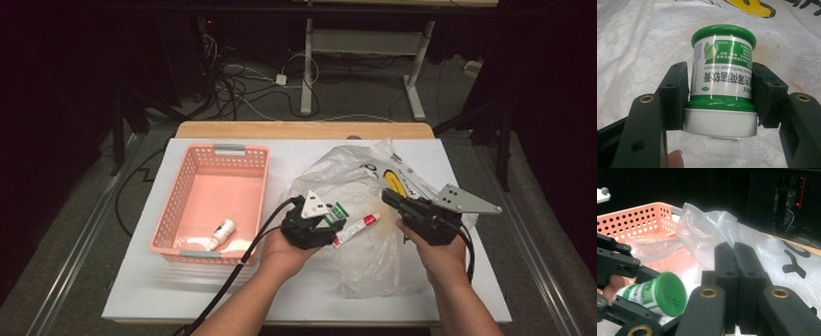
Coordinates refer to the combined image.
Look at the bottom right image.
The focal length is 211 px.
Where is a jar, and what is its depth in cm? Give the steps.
Pixel: (657, 294)
Opposite edges: (647, 308), (664, 272)
Apparent span = sqrt((664 - 647)**2 + (308 - 272)**2) = 40 px
Actual span ~ 3.1 cm
Distance from the camera = focal length * actual span / apparent span = 211 * 3.1 / 40 = 16.4 cm
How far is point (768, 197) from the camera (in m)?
1.695
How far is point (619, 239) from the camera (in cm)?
51.0
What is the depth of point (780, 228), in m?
2.007
